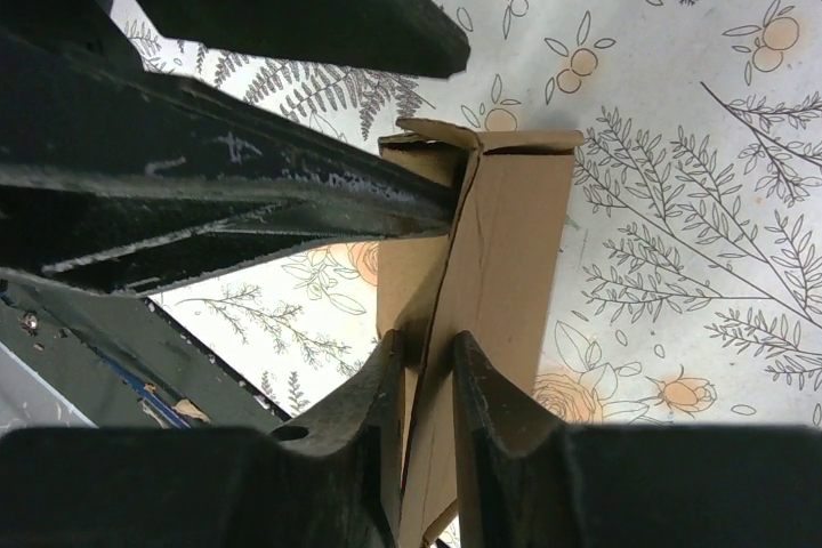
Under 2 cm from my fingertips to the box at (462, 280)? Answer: no
